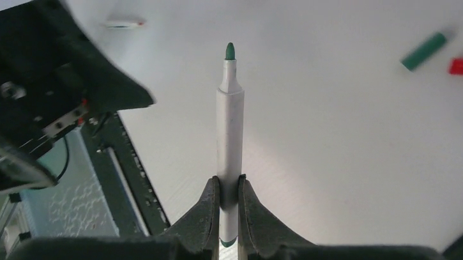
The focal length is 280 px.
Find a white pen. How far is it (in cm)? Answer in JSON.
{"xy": [230, 94], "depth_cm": 11.7}
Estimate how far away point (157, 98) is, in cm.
41.1
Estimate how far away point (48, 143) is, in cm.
22.6
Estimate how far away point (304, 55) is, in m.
0.28
